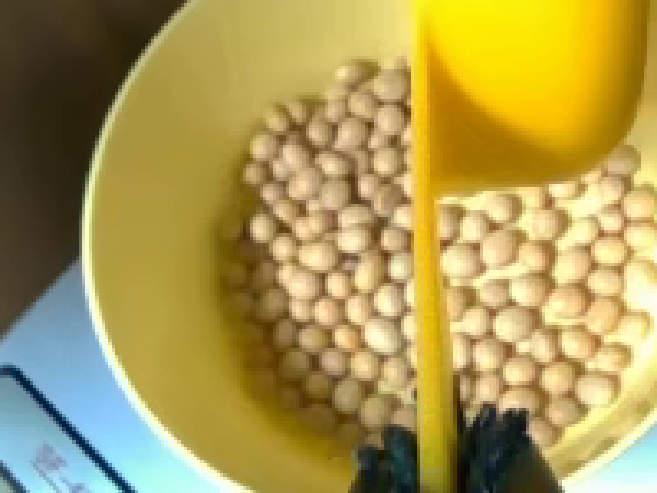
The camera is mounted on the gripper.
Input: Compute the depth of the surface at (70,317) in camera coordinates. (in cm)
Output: 26.1 centimetres
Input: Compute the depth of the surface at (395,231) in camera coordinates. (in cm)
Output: 21.8 centimetres
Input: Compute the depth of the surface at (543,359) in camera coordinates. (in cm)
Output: 20.5 centimetres
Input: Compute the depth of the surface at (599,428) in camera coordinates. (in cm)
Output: 19.0 centimetres
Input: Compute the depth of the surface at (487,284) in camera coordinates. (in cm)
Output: 21.1 centimetres
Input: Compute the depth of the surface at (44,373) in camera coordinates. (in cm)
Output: 25.8 centimetres
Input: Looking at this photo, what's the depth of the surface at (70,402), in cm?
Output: 25.4 centimetres
